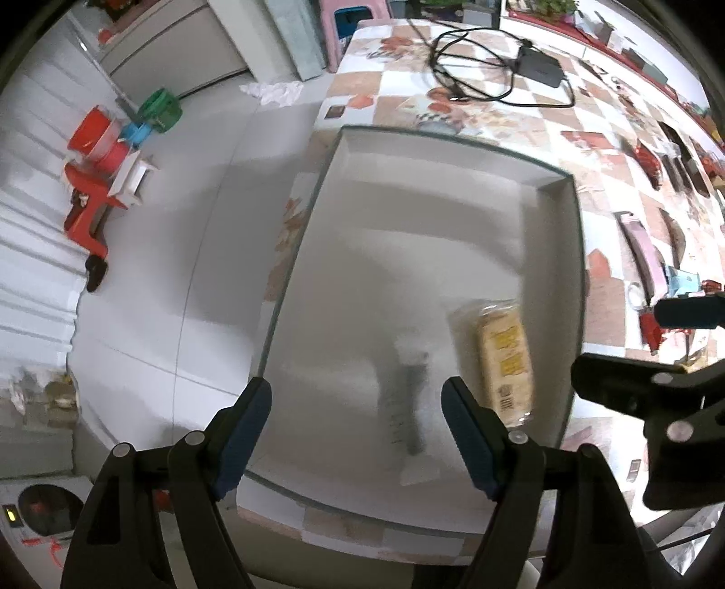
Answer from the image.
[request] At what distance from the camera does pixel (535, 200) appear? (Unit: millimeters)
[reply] about 197 millimeters
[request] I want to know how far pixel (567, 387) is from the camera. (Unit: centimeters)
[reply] about 14.3 centimeters
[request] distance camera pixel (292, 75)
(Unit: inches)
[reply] about 43.0 inches
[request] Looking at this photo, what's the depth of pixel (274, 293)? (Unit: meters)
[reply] about 0.220 meters
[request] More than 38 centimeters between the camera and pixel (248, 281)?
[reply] yes
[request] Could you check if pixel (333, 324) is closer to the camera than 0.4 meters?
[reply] yes
